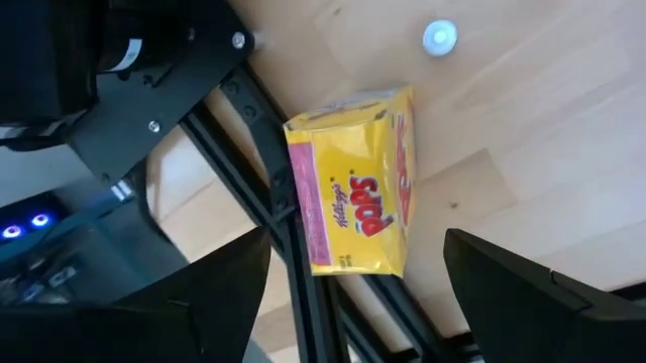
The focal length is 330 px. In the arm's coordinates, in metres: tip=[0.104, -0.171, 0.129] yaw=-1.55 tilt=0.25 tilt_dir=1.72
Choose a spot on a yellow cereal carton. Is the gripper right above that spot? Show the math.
Yellow cereal carton: pixel (350, 137)
Going straight down, the gripper lands at: (364, 216)
Gap right in the picture ≈ -0.007 m
Gap up in the picture ≈ 0.030 m
Picture right, in the arm's axes = (cos(yaw), sin(yaw)) = (cos(-1.55), sin(-1.55)) = (0.021, -1.000)
Picture up, in the arm's axes = (-sin(yaw), cos(yaw)) = (1.000, 0.021)
Move = gap right × picture right + gap up × picture up = -0.007 × (0.021, -1.000) + 0.030 × (1.000, 0.021) = (0.030, 0.008) m
New position = tip + move = (0.104, -0.171) + (0.030, 0.008) = (0.134, -0.163) m
Length of the move = √(0.030² + 0.008²) = 0.031 m
Lined up (within 0.02 m)? 0.031 ≥ 0.02, so no
